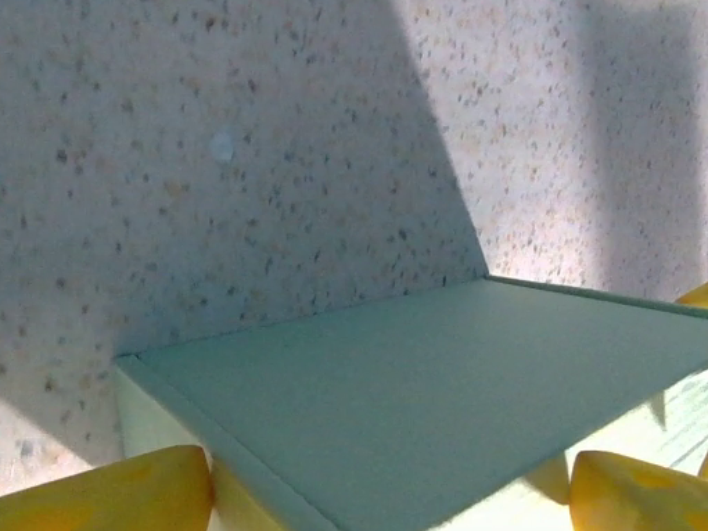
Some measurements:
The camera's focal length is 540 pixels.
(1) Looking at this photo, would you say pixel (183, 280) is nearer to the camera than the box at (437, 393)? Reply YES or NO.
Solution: NO.
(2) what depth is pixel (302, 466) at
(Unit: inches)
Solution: ~3.4 inches.
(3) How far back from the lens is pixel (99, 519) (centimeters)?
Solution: ~6.7 centimeters.
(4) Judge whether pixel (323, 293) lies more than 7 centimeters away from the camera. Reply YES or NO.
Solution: YES.
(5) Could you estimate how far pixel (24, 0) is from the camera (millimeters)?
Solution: ~123 millimeters.
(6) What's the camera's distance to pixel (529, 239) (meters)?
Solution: ~0.243 meters.
